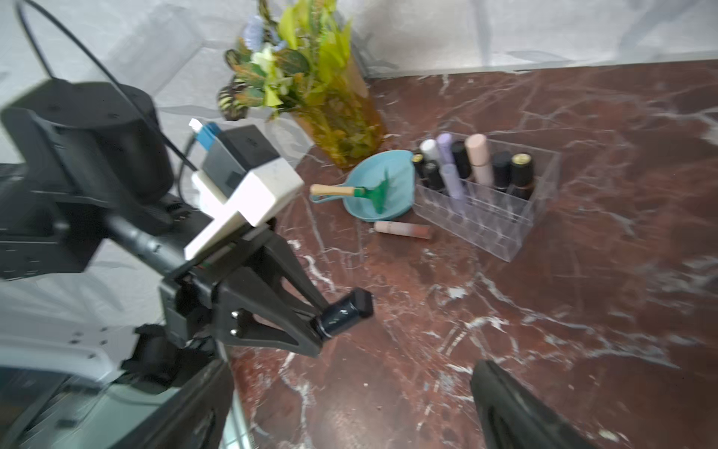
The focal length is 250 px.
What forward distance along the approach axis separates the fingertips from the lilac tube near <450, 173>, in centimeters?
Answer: 23.2 centimeters
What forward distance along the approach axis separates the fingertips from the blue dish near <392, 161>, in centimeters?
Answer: 43.2 centimeters
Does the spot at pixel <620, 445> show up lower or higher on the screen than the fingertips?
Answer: Lower
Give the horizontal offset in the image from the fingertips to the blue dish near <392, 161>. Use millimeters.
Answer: Right 78 millimeters
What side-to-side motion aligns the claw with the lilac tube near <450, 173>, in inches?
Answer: Right 4.5 inches
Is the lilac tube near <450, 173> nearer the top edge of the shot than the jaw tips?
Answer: Yes
